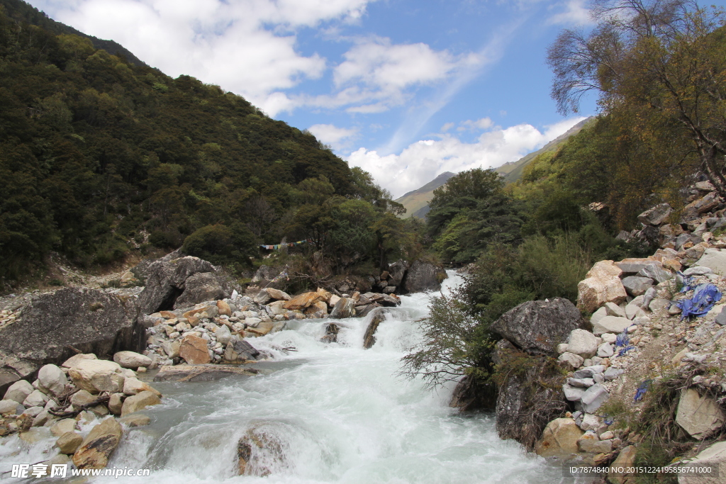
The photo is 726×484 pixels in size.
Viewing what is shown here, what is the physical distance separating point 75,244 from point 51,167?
6.03 metres

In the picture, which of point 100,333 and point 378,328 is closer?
point 100,333

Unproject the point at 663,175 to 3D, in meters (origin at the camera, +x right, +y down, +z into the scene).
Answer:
(7.65, -1.69, 9.45)

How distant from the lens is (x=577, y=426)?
16.1 ft

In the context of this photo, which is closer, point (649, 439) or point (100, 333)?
point (649, 439)

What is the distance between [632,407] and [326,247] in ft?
63.3

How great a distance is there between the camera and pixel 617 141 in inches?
485

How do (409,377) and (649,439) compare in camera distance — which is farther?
(409,377)

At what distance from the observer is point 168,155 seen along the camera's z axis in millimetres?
37812

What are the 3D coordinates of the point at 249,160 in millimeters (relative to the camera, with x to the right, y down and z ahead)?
(-14339, -10339, 47094)

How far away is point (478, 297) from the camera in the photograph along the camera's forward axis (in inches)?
311

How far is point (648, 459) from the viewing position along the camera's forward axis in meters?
3.78

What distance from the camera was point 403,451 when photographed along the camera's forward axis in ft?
18.6

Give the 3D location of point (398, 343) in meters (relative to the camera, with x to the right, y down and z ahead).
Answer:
(1.12, 3.16, 11.57)

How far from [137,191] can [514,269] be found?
117 ft

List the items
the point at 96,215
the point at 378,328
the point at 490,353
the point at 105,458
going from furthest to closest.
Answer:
the point at 96,215 → the point at 378,328 → the point at 490,353 → the point at 105,458

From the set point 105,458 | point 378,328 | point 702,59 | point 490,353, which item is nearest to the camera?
point 105,458

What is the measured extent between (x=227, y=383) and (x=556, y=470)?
677cm

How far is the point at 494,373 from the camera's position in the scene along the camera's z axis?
618cm

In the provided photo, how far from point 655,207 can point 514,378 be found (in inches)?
315

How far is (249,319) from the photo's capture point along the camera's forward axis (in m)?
13.4

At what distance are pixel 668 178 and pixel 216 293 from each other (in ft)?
51.1

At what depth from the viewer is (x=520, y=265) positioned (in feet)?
26.8
